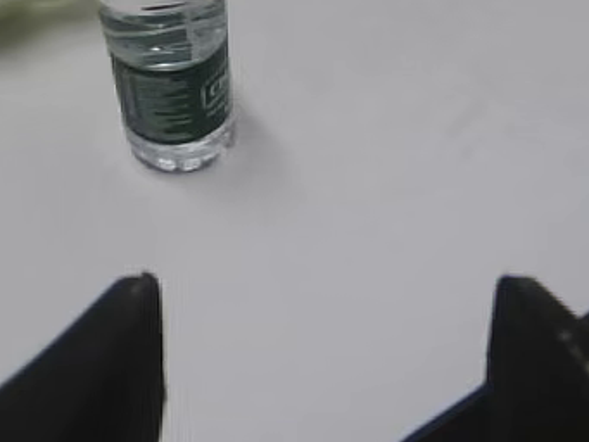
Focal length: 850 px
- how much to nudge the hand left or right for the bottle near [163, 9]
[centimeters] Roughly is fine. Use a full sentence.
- Centering the tool tip on the bottle near [163, 9] calls for a sideways translation of 7 centimeters to the left.
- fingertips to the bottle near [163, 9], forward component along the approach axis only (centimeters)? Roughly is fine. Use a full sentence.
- Along where the gripper points, the separation between its tips and the bottle near [163, 9] is 26 centimeters.
